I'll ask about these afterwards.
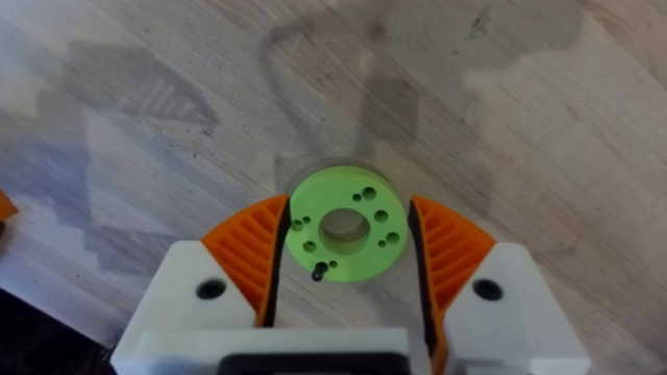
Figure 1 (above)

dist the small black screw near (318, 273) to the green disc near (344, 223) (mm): 42
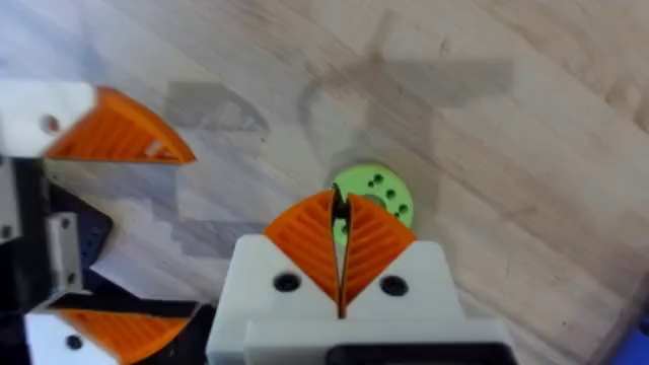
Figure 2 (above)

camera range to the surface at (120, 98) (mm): 203
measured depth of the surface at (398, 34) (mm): 342
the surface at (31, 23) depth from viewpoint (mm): 360
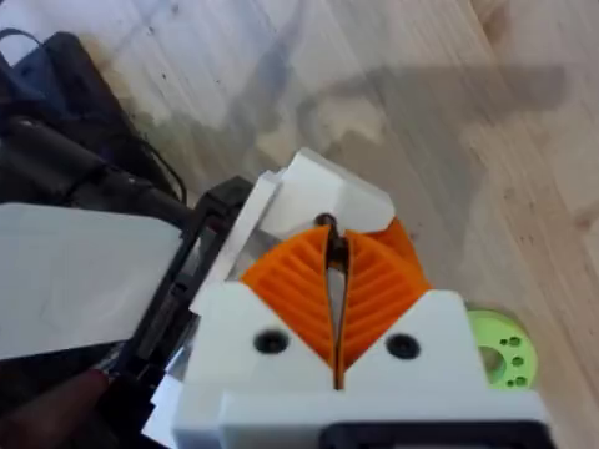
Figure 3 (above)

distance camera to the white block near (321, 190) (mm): 204
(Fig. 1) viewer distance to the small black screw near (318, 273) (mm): 279
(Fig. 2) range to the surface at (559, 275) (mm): 396
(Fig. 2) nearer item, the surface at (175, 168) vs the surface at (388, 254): surface at (388, 254)
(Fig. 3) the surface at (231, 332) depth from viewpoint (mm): 121
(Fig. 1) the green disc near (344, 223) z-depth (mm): 292
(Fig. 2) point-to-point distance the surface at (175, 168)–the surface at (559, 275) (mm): 423
